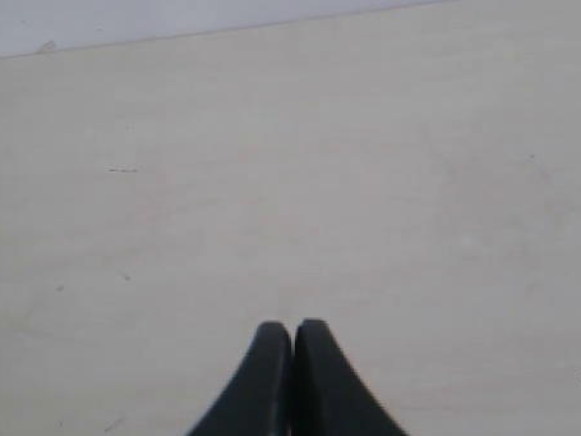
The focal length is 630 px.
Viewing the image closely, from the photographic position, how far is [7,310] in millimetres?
368

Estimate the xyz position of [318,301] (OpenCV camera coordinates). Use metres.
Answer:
(0.015, 0.045, 0.344)

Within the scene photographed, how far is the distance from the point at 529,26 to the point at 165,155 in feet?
1.169

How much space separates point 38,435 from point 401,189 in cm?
25.1

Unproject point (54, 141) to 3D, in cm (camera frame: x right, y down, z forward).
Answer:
(-19.0, -6.2, 51.0)

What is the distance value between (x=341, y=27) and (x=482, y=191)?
293mm

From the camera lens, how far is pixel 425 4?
64.6cm

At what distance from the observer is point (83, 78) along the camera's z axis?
59.6cm

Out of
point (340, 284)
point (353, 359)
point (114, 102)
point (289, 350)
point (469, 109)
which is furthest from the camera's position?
point (114, 102)

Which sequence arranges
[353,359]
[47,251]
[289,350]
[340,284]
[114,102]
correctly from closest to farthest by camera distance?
[289,350] < [353,359] < [340,284] < [47,251] < [114,102]

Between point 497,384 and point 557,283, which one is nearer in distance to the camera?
point 497,384

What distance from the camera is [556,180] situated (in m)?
0.401

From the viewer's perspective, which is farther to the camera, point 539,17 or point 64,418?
point 539,17

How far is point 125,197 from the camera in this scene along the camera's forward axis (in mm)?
440

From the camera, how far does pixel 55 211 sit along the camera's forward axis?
0.436 metres

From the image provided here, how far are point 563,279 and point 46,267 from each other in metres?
0.301

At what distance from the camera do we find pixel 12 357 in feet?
1.113

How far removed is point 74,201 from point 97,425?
188 millimetres

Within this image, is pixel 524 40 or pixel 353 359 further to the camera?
pixel 524 40

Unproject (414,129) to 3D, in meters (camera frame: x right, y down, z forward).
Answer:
(0.092, -0.066, 0.467)

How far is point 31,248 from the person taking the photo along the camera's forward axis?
408 millimetres

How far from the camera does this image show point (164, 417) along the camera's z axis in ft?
0.984

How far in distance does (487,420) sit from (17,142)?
1.362 ft
